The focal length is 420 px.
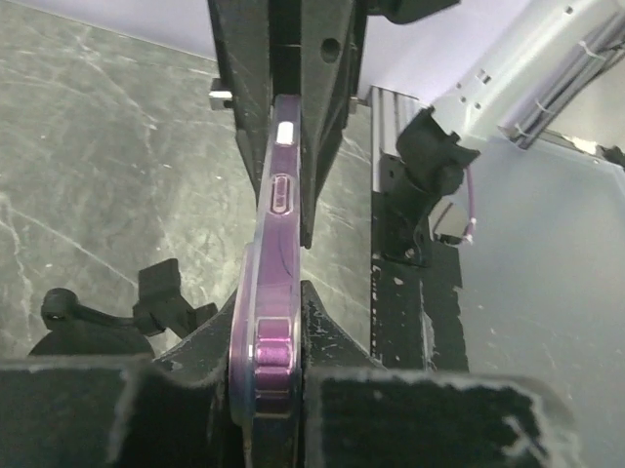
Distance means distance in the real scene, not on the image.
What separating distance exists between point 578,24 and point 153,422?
479 mm

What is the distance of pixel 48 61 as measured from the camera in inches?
23.34

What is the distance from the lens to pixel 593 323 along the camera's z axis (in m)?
0.581

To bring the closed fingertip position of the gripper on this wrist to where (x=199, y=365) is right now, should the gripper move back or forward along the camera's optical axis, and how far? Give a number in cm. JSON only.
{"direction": "back", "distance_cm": 7.5}

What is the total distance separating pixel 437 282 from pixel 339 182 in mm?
192

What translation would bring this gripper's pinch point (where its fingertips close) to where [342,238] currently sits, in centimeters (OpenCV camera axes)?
(4.9, -1.3, 39.9)

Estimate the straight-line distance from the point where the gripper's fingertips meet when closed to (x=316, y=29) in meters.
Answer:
0.100

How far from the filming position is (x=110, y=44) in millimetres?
655

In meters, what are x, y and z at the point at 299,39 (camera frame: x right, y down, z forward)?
(-0.005, -0.079, 0.171)

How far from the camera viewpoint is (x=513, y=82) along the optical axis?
428 millimetres

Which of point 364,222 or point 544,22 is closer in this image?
point 544,22

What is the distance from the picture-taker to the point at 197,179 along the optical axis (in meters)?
0.538

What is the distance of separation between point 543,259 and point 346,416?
2.260ft

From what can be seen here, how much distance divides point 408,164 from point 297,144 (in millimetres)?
404

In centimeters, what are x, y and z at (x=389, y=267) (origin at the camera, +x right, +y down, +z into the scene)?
(9.6, 4.3, 53.7)

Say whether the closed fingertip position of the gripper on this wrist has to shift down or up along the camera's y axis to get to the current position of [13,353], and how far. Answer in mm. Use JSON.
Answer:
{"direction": "down", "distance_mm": 88}

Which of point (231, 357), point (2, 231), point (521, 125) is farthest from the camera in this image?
point (521, 125)

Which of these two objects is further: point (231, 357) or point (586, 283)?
point (586, 283)

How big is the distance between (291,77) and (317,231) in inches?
14.66

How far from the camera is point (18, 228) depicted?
430 mm

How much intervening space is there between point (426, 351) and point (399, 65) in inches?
20.20

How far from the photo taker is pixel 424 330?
49.2 centimetres

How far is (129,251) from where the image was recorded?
45.2cm

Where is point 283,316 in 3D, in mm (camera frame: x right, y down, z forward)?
(-6, 17, 86)

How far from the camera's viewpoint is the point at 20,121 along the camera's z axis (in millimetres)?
514

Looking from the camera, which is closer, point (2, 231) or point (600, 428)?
point (2, 231)

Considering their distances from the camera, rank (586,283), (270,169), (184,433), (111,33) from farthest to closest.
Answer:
(111,33) > (586,283) > (270,169) > (184,433)
